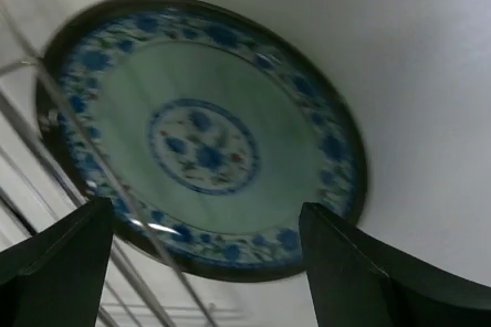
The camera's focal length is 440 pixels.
How far does the TCP still need to travel forward to reach the level of the teal-blue patterned plate at (x=204, y=137)? (in cm) No need to be exact.
Answer: around 5 centimetres
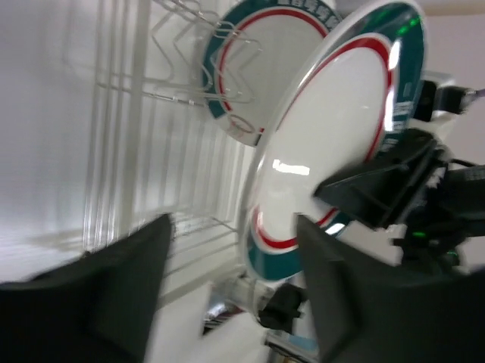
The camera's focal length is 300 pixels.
How far does the TCP still need to travel forward to reach the level of the plate at (x=326, y=151)? (in cm) No need to be exact.
Answer: around 9 centimetres
